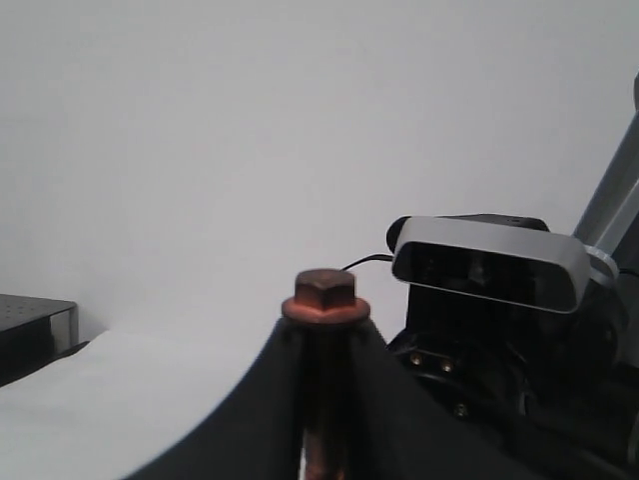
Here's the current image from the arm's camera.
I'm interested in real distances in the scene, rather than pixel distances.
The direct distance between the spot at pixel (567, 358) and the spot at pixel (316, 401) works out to 24.0 centimeters.
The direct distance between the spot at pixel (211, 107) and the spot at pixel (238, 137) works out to 6.4 centimeters.
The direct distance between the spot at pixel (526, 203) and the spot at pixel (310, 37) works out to 38.8 centimeters.
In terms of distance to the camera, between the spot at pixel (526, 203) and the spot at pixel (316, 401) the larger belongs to the spot at pixel (526, 203).
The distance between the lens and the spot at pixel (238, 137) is 76.7 centimeters.
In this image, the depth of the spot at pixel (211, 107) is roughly 77.1 centimeters.
